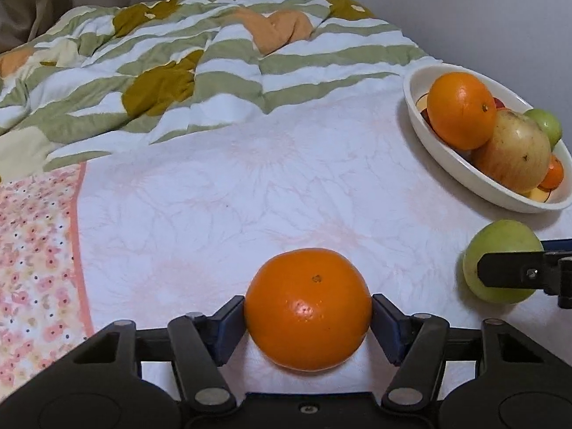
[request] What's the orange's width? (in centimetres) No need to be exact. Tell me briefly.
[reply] Somewhere near 6 cm.
